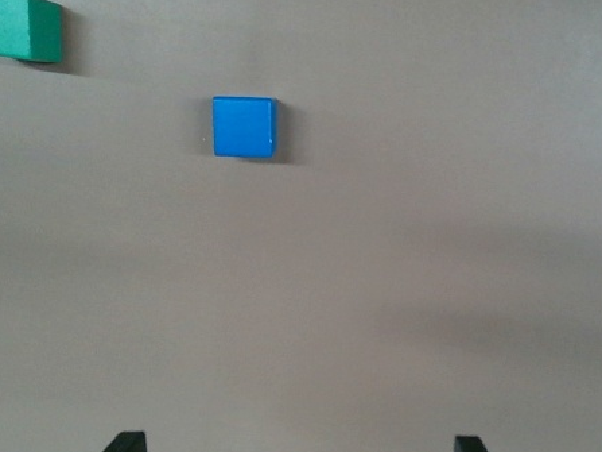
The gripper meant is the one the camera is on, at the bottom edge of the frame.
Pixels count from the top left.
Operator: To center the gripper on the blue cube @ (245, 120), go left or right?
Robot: left
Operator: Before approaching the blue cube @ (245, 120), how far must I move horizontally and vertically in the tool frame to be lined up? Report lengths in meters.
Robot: left: 0.067 m / up: 0.144 m
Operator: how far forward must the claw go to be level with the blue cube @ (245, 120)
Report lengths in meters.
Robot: 0.301 m
